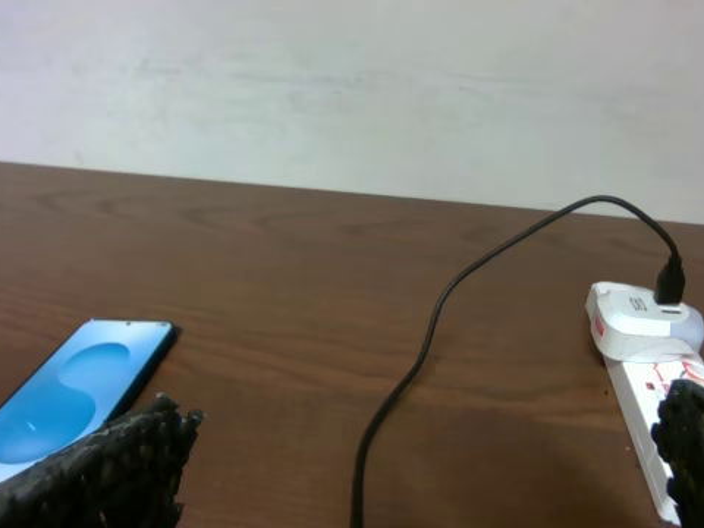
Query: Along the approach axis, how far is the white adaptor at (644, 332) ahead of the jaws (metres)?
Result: 0.196 m
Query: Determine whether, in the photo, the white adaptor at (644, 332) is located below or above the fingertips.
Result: above
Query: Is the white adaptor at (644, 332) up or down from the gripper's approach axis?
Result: down
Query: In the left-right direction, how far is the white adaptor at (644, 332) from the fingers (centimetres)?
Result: 15.6 cm to the right
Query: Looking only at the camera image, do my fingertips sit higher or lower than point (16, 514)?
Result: higher
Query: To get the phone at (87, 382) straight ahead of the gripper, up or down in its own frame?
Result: down
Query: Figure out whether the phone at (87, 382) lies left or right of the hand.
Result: left
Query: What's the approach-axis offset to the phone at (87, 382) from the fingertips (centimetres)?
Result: 18.2 cm
